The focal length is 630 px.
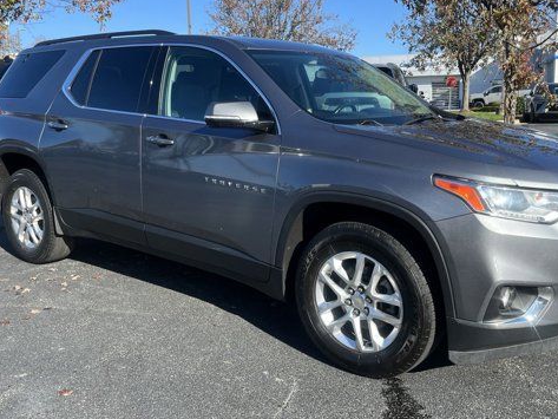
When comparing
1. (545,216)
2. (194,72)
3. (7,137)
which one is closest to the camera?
(545,216)

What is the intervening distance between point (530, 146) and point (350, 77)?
1.41 meters

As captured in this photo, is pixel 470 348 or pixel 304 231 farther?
pixel 304 231

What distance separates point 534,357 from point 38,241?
13.3ft

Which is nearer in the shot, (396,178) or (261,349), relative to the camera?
(396,178)

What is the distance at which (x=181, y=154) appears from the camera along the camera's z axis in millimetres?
4023

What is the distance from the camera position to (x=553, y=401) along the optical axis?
124 inches

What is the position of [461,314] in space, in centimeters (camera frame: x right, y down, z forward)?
(87, 50, 296)

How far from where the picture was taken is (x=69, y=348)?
3.92m

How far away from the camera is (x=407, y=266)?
3.08 meters

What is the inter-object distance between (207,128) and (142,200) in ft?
2.53

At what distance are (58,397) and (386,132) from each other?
221 centimetres

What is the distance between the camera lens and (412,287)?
3.08 metres

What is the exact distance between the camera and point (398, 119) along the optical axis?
151 inches

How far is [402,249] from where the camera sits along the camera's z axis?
3110 mm

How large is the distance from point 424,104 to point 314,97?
3.68ft

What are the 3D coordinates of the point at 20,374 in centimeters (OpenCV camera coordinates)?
(-145, 93, 360)

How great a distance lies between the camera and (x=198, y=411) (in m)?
3.15

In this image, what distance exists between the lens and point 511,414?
304 cm

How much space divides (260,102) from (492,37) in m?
4.78

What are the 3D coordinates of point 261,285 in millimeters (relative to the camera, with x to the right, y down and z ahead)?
(-106, 455, 3800)

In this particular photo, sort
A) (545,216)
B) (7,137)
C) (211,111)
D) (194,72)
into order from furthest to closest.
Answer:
1. (7,137)
2. (194,72)
3. (211,111)
4. (545,216)

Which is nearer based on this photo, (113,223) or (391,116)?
(391,116)
